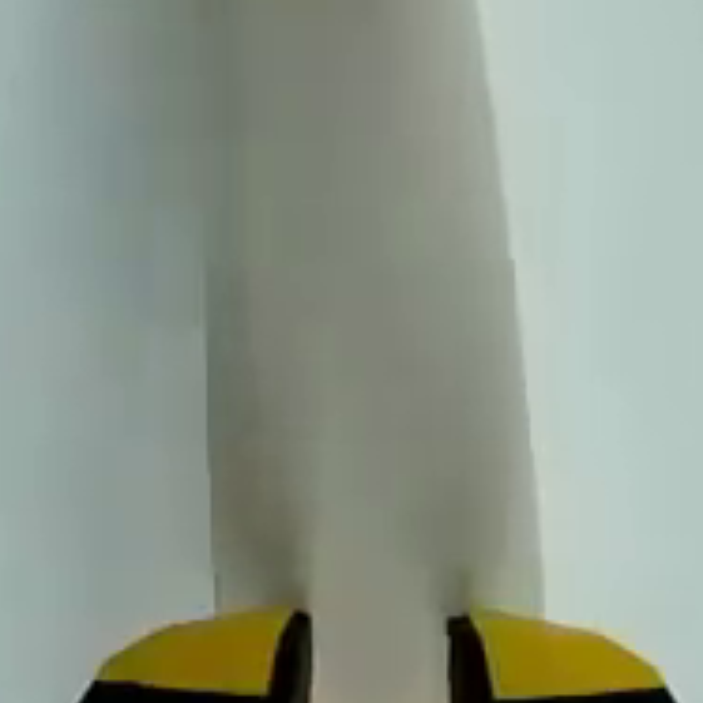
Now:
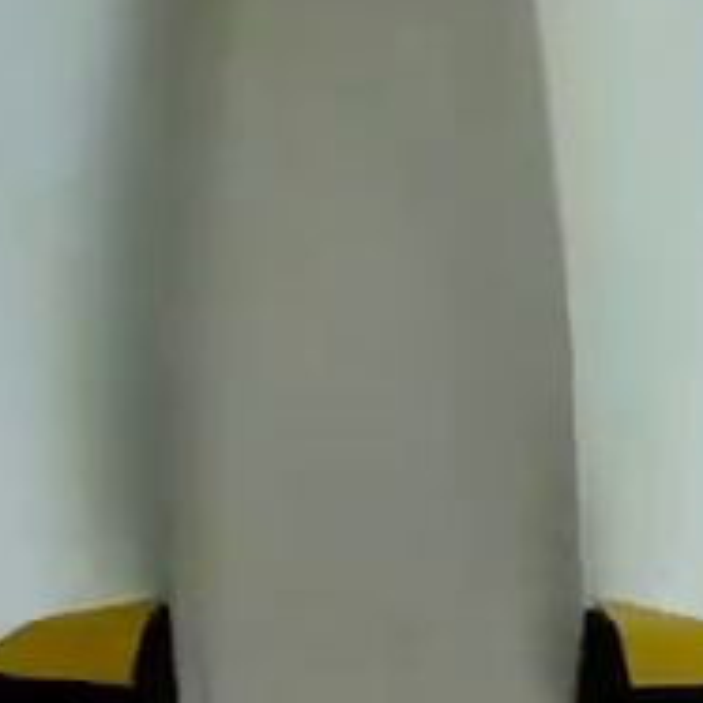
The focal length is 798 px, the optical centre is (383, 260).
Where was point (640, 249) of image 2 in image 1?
out of view
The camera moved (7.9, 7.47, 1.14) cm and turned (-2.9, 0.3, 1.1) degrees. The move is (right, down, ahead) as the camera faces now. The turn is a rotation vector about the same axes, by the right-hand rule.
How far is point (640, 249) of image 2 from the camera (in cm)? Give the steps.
In image 1: out of view, so can't triangulate
Depth by eye ≈ 13.8 cm
